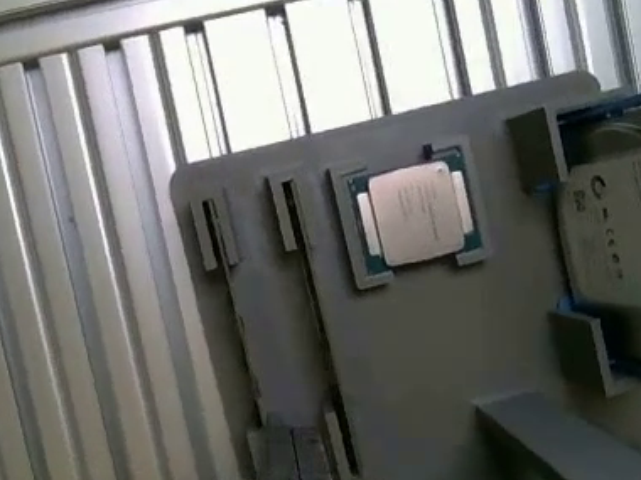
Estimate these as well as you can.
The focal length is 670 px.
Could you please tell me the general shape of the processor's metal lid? Roughly square, with rounded corners
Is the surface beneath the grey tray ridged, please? Yes, it is.
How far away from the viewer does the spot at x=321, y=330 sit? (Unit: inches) 12.2 in
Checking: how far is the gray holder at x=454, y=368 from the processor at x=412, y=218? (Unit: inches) 3.0 in
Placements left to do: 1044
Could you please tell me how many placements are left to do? 1044 placements
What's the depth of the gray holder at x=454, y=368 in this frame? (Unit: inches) 12.8 in
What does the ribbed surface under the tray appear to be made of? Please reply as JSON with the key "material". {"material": "metal"}
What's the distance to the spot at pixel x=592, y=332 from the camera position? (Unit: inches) 11.6 in
